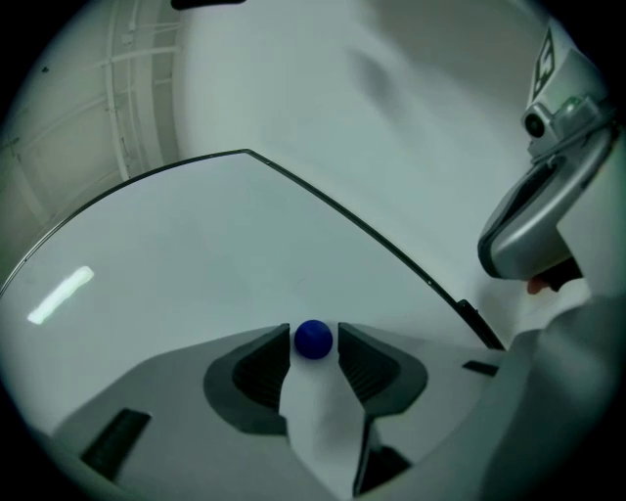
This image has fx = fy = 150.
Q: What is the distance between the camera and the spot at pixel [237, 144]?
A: 42.9 cm
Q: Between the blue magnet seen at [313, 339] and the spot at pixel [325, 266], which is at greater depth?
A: the spot at pixel [325, 266]
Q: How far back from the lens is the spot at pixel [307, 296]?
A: 13.0 cm
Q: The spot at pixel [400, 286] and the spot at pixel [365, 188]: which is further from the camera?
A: the spot at pixel [365, 188]
